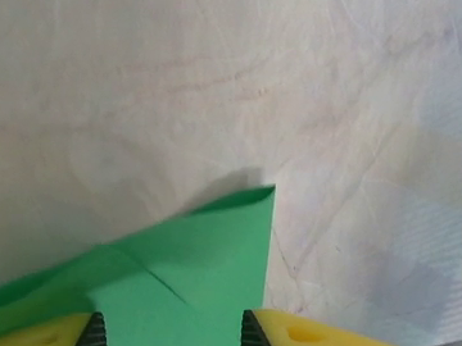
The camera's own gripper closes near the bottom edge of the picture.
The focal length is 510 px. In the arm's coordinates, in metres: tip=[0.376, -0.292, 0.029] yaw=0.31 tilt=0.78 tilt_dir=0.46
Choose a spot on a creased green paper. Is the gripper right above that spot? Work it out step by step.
Creased green paper: pixel (186, 271)
Spot straight below the gripper: (138, 312)
Error right in the image ≈ 0.013 m
Error up in the image ≈ 0.004 m
Image right, in the arm's axes = (cos(yaw), sin(yaw)) = (cos(0.31), sin(0.31)) = (0.952, 0.305)
Image up, in the arm's axes = (-sin(yaw), cos(yaw)) = (-0.305, 0.952)
Move = error right × image right + error up × image up = 0.013 × (0.952, 0.305) + 0.004 × (-0.305, 0.952) = (0.011, 0.008) m
Target = tip + move = (0.376, -0.292) + (0.011, 0.008) = (0.387, -0.284) m
Distance to move = √(0.011² + 0.008²) = 0.014 m
Lined up (within 0.02 m)? 0.014 < 0.02, so yes
